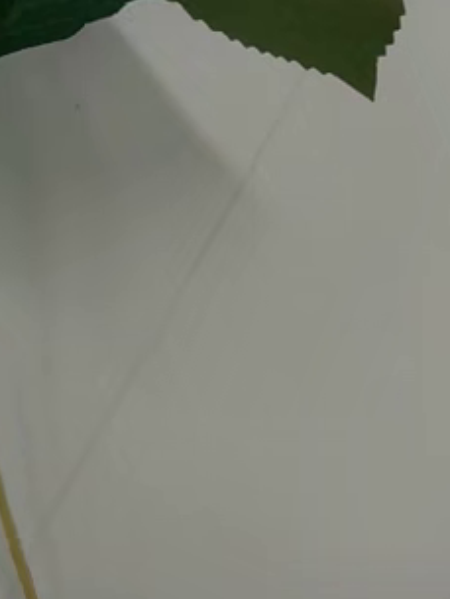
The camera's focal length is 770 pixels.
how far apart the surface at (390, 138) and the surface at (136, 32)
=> 9.8 centimetres.
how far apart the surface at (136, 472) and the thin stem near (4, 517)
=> 4.0 centimetres.
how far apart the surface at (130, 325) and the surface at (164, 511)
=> 6.0 centimetres.
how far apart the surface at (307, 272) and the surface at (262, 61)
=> 6.8 centimetres.
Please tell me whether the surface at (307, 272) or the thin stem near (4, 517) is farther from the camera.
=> The surface at (307, 272).
